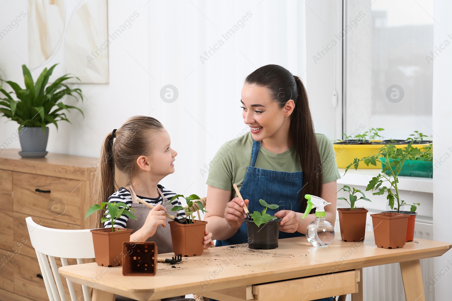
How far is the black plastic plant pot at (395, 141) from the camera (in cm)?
498.8
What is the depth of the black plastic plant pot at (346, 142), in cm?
505.7
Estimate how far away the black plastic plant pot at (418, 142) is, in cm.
490.4
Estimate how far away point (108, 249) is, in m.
3.860
